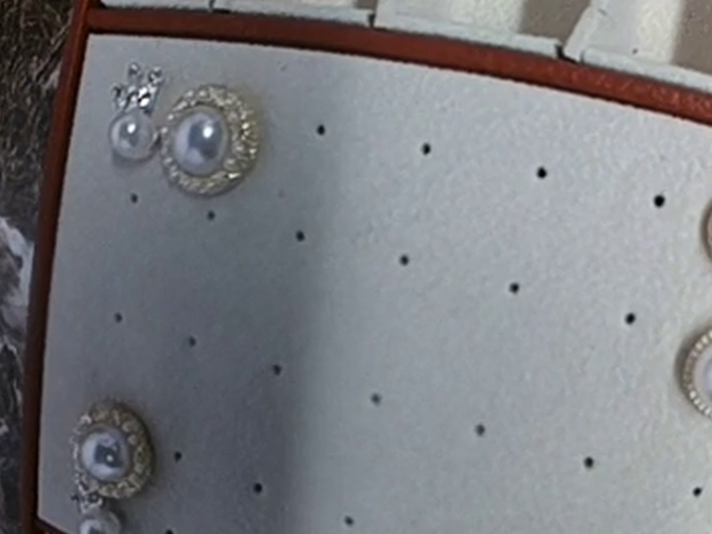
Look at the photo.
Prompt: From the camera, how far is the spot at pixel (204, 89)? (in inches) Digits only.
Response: 3.6

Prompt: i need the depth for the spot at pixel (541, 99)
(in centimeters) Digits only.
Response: 8.0

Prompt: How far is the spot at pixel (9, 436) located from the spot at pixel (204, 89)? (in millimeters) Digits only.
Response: 105

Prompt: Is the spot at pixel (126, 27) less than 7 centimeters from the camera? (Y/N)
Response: N

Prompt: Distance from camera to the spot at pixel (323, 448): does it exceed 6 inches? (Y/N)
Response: N

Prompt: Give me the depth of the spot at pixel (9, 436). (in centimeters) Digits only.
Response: 14.8

